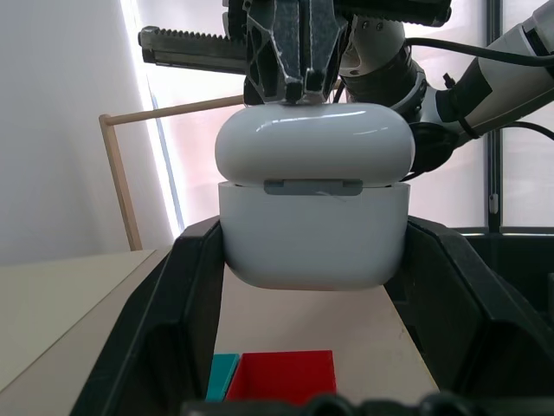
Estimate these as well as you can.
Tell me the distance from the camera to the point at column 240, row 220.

8.6 cm.

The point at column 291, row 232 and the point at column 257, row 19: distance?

5.8 cm.

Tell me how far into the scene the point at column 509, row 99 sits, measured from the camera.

27.4 cm.

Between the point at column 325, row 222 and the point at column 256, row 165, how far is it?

2.2 cm.

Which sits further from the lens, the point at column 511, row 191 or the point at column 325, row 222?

The point at column 511, row 191.

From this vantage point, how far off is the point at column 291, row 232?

8.5 cm.

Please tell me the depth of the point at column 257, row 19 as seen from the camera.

9.0 cm.

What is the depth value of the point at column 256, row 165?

8.0 cm.

